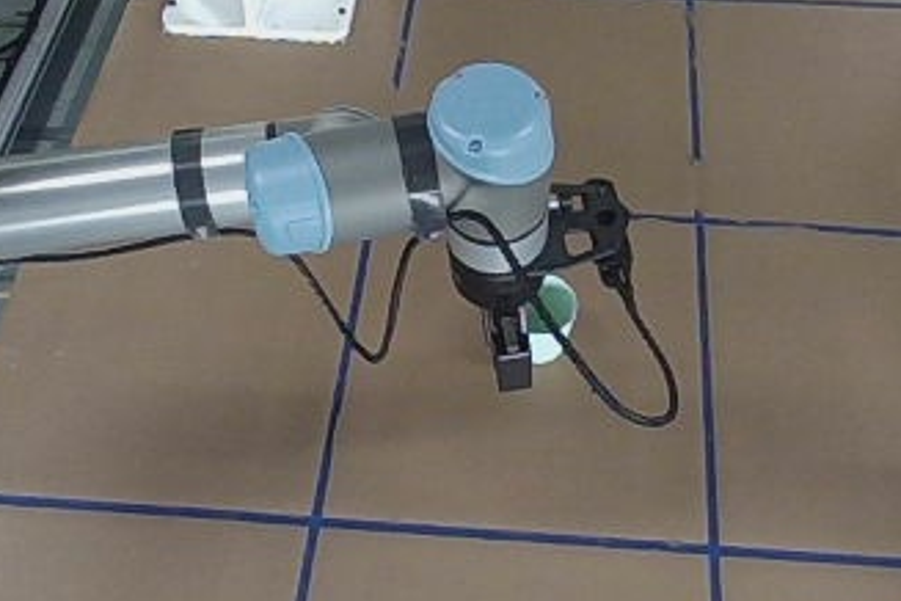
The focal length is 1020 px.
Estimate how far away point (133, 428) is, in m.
1.080
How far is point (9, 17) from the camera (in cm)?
246.2
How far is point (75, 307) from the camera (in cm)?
116.4
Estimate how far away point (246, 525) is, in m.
1.021
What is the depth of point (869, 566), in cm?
99.5
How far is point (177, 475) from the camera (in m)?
1.052
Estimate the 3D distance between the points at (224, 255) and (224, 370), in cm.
15.6
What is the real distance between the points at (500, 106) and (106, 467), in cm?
68.5
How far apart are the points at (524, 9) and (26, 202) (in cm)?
87.2
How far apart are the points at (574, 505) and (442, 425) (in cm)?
16.3
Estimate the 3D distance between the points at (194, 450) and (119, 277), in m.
0.250
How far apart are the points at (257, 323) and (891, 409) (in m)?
0.704
